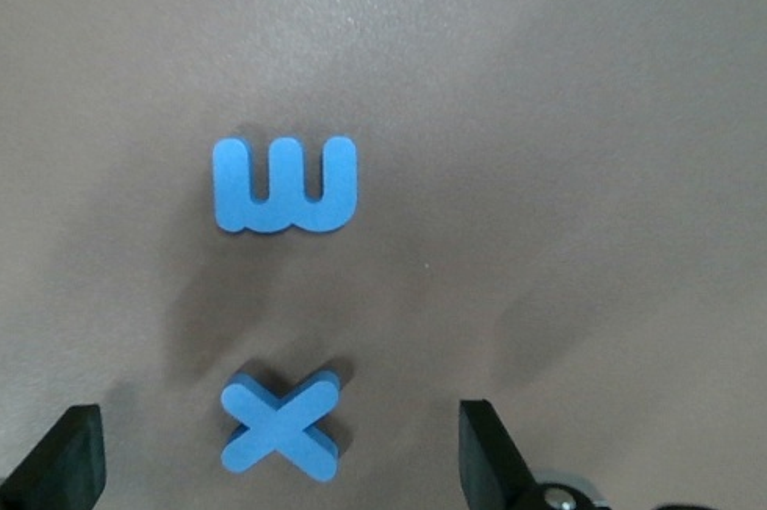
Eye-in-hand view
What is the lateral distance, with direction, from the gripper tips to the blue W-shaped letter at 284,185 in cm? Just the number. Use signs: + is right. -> 0.1
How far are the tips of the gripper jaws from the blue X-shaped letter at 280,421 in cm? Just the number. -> 0.4
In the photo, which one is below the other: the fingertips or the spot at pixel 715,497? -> the spot at pixel 715,497
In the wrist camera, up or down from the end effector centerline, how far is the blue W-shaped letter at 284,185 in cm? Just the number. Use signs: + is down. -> -6.2
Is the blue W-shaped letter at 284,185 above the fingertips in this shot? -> yes
